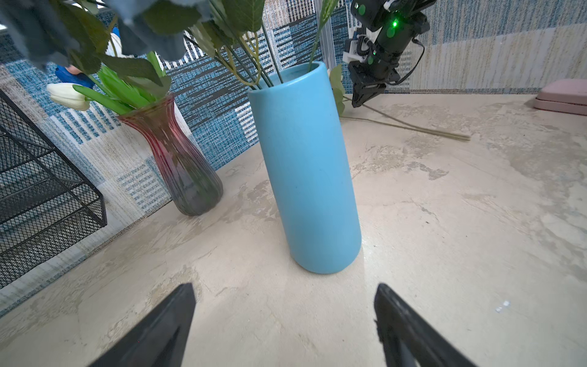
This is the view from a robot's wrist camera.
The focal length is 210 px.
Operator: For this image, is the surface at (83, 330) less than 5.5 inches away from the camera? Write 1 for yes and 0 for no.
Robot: 0
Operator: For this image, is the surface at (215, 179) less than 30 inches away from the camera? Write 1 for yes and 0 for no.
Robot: 1
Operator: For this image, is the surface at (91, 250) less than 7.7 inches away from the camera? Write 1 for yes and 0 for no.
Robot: 0
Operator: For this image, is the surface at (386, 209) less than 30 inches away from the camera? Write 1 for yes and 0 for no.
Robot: 1
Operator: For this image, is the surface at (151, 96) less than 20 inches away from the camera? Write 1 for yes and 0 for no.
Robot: 1
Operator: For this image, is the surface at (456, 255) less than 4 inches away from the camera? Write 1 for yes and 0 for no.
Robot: 0
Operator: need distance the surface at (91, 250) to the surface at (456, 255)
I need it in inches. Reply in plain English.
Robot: The straight-line distance between the surface at (91, 250) and the surface at (456, 255) is 26.1 inches.
